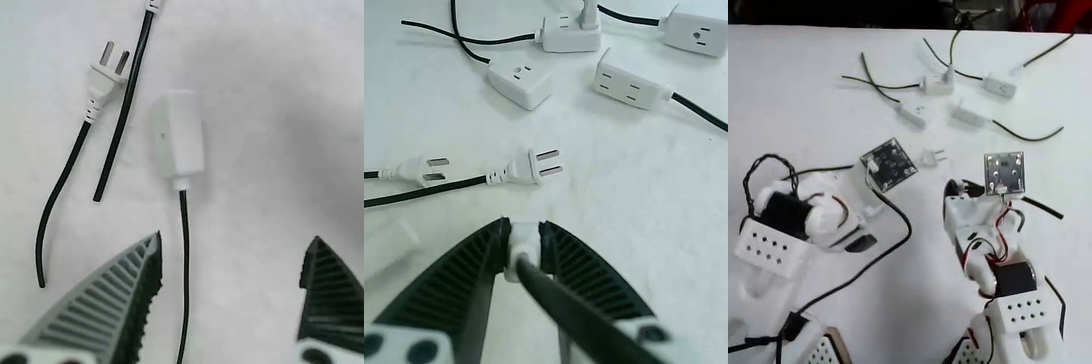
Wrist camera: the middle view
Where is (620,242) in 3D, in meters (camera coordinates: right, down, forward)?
(0.044, 0.035, 0.206)

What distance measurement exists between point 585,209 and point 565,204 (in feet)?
0.042

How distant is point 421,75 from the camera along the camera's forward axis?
287 mm

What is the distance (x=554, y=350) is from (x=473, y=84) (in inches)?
7.97

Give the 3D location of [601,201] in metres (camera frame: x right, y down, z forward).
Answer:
(0.035, 0.012, 0.220)

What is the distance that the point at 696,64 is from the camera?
261mm

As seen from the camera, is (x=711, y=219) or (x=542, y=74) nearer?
(x=711, y=219)

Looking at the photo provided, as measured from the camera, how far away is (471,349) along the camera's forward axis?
8.5 centimetres

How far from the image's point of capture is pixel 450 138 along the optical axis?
0.254 metres

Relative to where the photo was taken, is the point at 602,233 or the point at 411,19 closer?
the point at 602,233

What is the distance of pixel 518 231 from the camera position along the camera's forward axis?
5.06 inches

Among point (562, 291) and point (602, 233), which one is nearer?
point (562, 291)

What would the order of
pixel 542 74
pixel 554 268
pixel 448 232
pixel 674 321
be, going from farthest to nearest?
pixel 542 74, pixel 448 232, pixel 674 321, pixel 554 268

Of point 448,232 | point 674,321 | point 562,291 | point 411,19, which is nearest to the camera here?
point 562,291

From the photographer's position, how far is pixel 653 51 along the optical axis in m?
0.271

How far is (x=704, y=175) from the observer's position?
0.220 m

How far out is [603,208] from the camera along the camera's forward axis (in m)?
0.217

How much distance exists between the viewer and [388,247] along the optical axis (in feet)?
0.707

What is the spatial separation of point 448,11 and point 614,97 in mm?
186

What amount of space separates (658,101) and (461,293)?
0.653ft

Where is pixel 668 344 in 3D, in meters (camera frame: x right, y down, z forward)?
(0.026, 0.034, 0.074)

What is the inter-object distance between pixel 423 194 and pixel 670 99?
18.6 cm

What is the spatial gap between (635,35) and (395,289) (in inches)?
10.07
